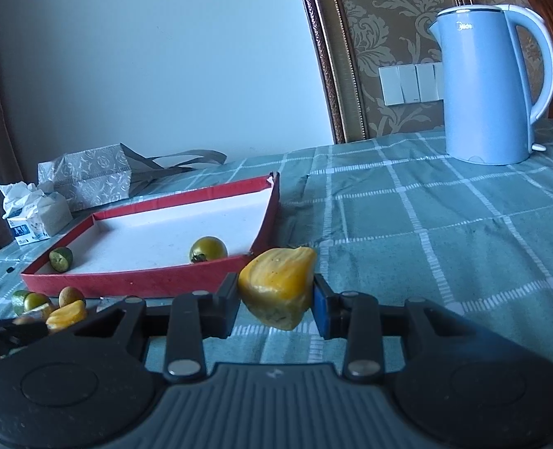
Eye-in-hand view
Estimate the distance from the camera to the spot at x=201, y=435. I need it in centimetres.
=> 4.0 cm
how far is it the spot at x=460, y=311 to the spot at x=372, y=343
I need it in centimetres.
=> 14.1 cm
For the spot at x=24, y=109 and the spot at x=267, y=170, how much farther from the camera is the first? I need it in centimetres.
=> 30.0 cm
